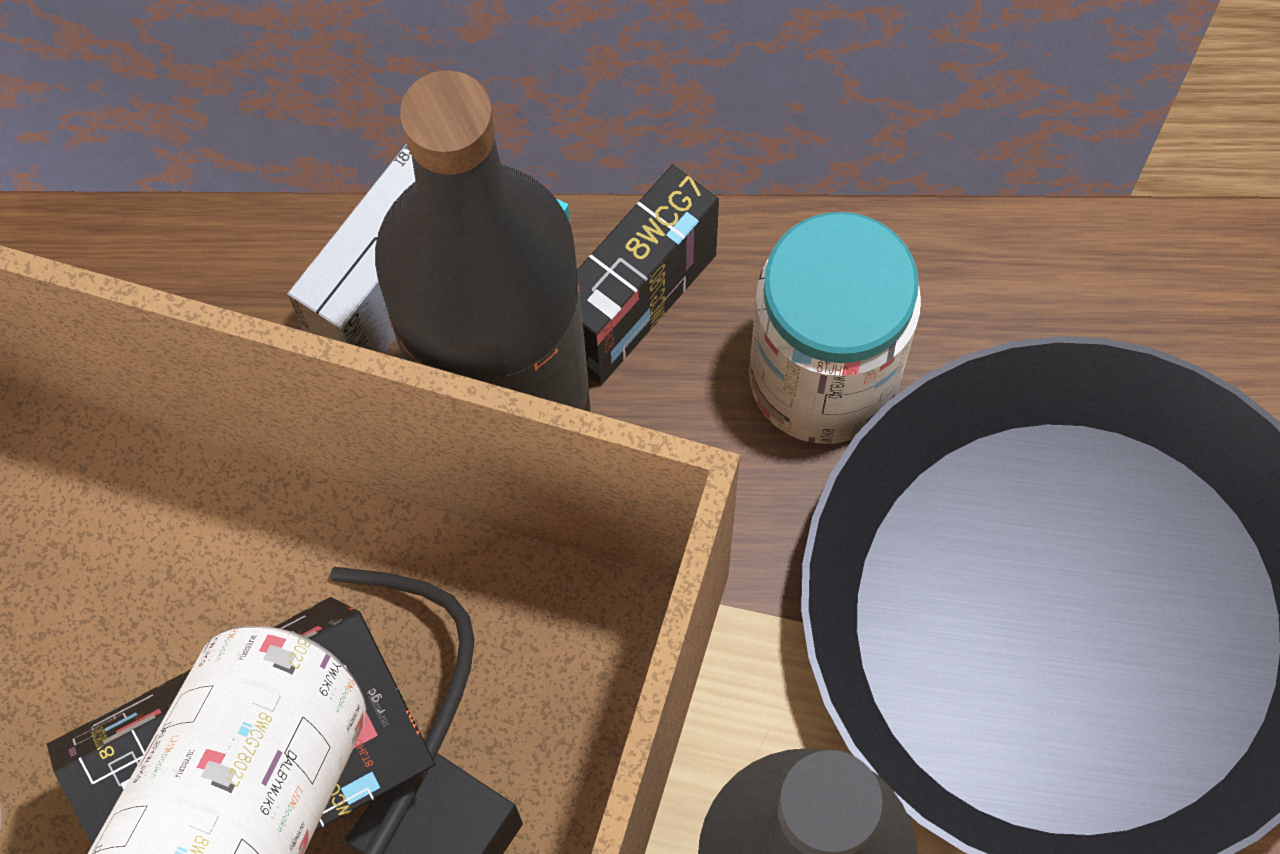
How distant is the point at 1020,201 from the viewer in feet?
3.417

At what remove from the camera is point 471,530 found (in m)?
0.988

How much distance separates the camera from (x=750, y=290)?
1028 millimetres

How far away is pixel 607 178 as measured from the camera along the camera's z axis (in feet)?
5.597

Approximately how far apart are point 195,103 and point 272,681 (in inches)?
35.47

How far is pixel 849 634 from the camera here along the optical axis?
3.151 feet

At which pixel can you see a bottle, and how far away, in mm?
[479,255], 788 mm

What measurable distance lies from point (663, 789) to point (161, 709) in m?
0.224

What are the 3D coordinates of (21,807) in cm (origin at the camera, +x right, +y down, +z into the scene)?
(-26.7, 16.4, 94.9)

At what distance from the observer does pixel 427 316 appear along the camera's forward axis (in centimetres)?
81.5

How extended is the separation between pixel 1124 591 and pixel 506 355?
1.035 ft

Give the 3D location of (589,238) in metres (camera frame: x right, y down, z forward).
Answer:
(-0.024, -0.089, 1.038)

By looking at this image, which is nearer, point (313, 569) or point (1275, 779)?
point (1275, 779)

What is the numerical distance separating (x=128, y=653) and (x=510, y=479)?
0.652ft

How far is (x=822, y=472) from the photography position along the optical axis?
39.29 inches

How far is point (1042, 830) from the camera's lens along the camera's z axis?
93.9cm

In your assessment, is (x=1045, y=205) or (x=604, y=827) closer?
(x=604, y=827)

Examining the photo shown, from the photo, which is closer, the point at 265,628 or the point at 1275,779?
the point at 265,628
